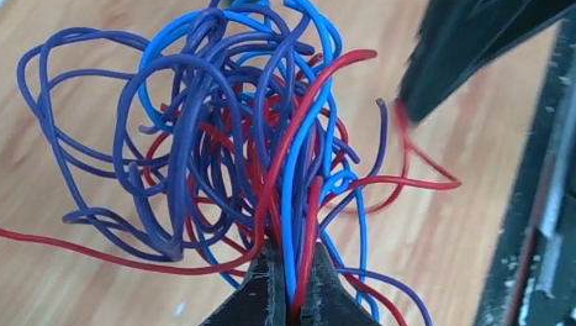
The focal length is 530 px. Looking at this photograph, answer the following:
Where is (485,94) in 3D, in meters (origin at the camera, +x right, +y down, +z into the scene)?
(0.189, -0.065, 0.510)

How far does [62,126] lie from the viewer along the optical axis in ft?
1.251

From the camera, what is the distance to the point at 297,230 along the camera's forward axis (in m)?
0.120

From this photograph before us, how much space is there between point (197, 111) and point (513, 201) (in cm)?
41.2

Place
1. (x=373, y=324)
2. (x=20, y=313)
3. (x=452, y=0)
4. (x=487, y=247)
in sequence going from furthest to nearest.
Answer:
1. (x=487, y=247)
2. (x=20, y=313)
3. (x=452, y=0)
4. (x=373, y=324)

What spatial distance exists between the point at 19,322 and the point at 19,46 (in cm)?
19.7

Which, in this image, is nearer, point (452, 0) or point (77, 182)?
point (452, 0)

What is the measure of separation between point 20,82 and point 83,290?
0.152 metres

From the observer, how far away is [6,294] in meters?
0.332

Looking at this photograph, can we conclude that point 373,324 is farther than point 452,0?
No

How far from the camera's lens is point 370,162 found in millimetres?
445

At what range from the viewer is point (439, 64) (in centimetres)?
15.4

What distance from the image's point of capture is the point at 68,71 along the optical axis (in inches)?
15.66

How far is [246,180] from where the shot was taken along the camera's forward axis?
13.3cm

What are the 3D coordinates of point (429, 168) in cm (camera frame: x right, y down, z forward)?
(12.3, 0.5, 46.1)

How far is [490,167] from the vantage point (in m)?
0.481

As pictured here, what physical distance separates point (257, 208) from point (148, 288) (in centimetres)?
25.9

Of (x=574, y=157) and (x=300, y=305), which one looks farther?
(x=574, y=157)

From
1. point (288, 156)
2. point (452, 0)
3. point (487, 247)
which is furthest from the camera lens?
point (487, 247)

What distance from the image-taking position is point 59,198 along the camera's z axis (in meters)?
0.362

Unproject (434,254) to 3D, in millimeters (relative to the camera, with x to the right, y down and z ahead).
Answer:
(120, 76, 432)

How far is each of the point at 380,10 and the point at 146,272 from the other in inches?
12.65

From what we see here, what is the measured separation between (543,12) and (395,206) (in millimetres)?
283
